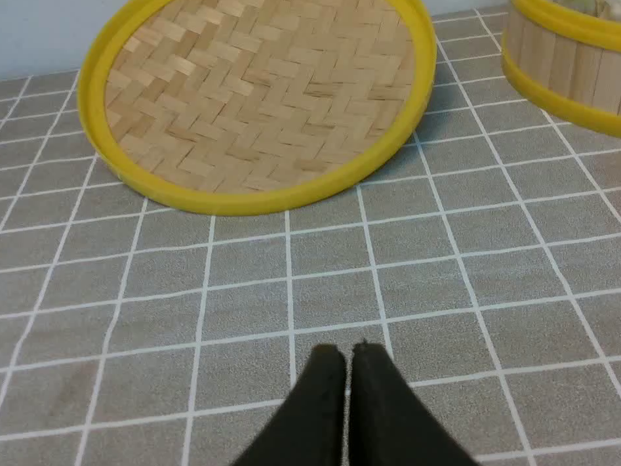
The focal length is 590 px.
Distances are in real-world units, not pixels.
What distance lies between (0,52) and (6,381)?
40.0 centimetres

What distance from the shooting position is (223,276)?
33.6 cm

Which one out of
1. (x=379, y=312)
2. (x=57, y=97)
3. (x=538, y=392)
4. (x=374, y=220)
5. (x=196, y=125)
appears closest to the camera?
(x=538, y=392)

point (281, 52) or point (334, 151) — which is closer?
point (334, 151)

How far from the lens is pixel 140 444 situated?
26.3 centimetres

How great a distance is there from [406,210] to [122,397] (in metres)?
0.19

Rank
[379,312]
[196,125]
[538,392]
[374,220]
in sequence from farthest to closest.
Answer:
1. [196,125]
2. [374,220]
3. [379,312]
4. [538,392]

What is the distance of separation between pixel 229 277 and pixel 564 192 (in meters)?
0.21

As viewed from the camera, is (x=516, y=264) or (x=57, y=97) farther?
(x=57, y=97)

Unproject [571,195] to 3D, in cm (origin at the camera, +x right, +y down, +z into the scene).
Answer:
(15.7, -2.3, 35.1)

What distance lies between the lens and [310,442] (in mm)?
79

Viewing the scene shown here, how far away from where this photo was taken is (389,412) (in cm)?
8.7

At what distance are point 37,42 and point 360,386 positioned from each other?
0.58 meters

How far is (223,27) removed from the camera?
0.48m

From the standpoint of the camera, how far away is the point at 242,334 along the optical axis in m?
0.30

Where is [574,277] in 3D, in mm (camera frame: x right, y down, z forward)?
(137, 23, 303)

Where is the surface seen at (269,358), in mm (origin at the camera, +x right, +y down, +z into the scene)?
(-20, 61, 288)

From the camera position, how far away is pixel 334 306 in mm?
309

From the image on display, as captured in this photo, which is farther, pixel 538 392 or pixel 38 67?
pixel 38 67

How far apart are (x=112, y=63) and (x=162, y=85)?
4.3 cm

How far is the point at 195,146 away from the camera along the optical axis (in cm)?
41.9

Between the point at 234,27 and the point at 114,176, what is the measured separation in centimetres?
15.7

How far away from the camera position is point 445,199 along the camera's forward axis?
1.194ft
